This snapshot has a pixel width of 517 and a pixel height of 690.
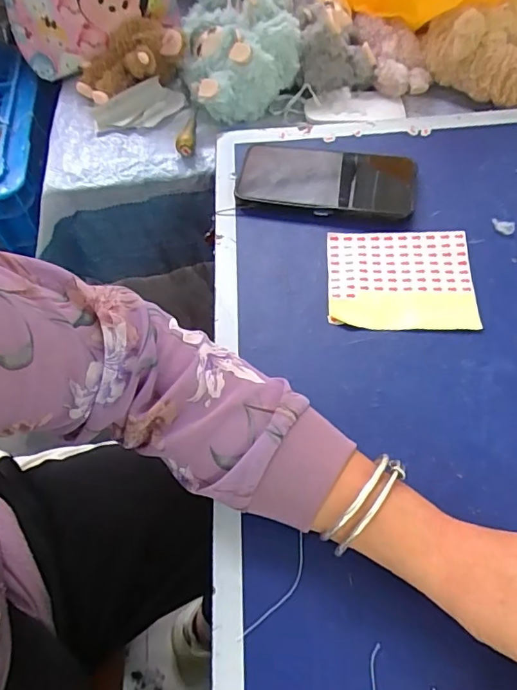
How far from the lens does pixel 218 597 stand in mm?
320

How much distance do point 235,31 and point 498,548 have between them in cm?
53.7

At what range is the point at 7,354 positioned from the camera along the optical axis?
0.26 meters

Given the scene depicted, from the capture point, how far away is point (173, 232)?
24.00 inches

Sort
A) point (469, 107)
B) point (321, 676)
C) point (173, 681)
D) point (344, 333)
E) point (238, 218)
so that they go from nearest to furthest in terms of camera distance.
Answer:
1. point (321, 676)
2. point (344, 333)
3. point (238, 218)
4. point (469, 107)
5. point (173, 681)

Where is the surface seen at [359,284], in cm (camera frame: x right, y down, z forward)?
(8.6, -5.2, 43.3)

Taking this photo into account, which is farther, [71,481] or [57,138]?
[57,138]

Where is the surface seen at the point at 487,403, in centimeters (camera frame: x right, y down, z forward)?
(17.0, 4.4, 37.6)

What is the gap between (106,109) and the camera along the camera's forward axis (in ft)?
1.88

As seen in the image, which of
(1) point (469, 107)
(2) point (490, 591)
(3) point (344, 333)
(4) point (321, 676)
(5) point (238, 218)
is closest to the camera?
(2) point (490, 591)

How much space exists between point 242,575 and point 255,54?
49.4 centimetres

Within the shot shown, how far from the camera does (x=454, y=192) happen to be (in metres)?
0.48

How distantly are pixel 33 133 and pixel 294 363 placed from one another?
459 millimetres

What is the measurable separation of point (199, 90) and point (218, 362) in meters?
0.37

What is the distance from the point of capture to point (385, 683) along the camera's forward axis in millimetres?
294

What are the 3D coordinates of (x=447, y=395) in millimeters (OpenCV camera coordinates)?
(143, 38, 381)

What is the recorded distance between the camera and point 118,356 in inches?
12.22

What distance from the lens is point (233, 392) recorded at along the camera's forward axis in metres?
0.32

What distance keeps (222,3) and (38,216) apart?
32.3 cm

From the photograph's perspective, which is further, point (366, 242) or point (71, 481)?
point (71, 481)

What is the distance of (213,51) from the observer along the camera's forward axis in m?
0.56

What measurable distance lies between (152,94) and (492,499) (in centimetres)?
53.0

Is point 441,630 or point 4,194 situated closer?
point 441,630
